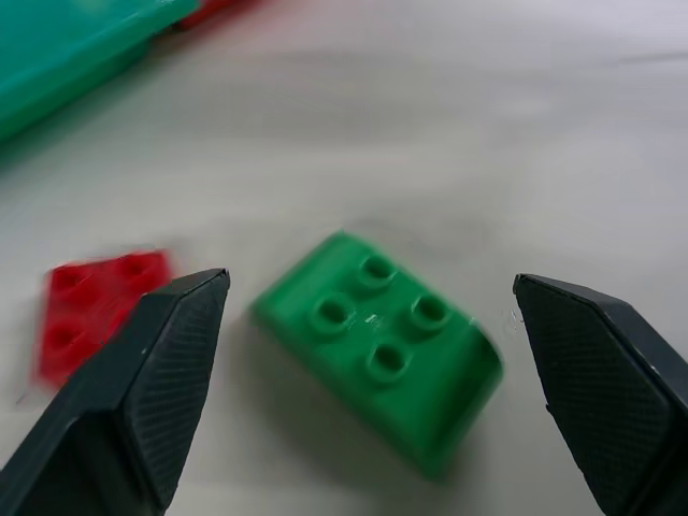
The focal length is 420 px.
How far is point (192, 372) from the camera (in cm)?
7.6
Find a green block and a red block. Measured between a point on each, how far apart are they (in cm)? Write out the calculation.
Green block: at (376, 333), depth ≈ 10.1 cm
Red block: at (92, 306), depth ≈ 10.5 cm
Difference across the image ≈ 7.1 cm
Depth difference = 10.5 − 10.1 = 0.4 cm
Total distance = √(difference across the image² + depth difference²) = √(7.1² + 0.4²) = 7.1 cm
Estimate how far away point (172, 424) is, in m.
0.068
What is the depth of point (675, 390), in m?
0.057
